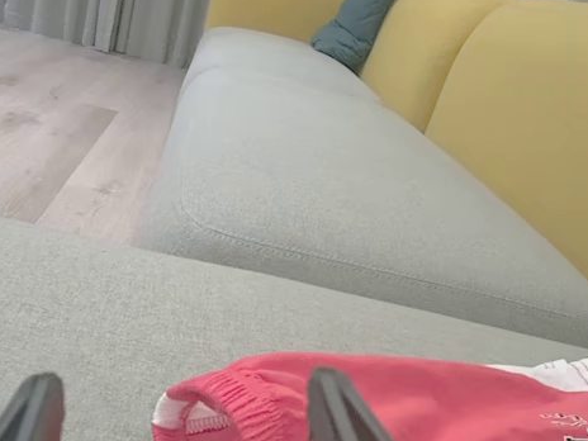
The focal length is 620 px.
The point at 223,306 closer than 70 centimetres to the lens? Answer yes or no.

yes

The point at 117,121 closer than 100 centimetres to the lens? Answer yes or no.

no

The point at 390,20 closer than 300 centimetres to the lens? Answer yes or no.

yes

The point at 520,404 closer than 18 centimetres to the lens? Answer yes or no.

no

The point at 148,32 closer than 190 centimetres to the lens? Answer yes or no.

no

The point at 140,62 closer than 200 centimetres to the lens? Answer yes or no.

no

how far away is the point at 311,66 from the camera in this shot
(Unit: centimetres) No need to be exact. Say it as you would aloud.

two hundred four centimetres

